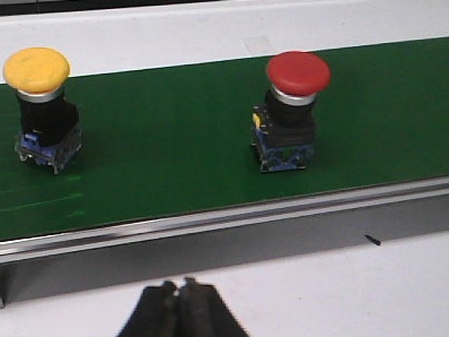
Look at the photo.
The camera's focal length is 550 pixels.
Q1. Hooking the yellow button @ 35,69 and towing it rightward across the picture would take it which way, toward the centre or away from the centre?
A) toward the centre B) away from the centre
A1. A)

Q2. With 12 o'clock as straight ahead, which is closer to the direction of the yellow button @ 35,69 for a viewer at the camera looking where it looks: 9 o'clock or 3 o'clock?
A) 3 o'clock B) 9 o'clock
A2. B)

